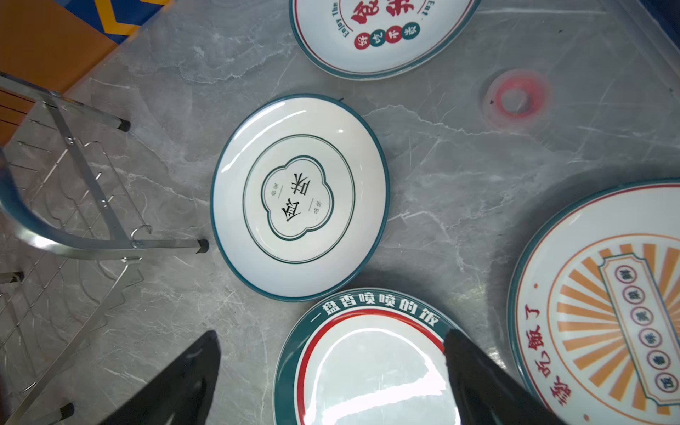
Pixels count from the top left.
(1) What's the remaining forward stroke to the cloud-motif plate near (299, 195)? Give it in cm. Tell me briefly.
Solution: 17.9 cm or so.
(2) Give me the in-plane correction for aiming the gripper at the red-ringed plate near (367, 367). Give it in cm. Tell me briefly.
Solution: Roughly 3.7 cm right and 14.8 cm down.
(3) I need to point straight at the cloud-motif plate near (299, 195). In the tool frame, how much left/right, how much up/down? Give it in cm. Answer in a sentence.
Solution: It's 3.2 cm left and 2.1 cm down.
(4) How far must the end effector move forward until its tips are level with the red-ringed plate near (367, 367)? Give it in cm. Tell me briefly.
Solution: Close to 7.9 cm.
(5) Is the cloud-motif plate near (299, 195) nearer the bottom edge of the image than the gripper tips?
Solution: No.
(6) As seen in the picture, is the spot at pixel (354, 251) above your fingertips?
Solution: Yes.
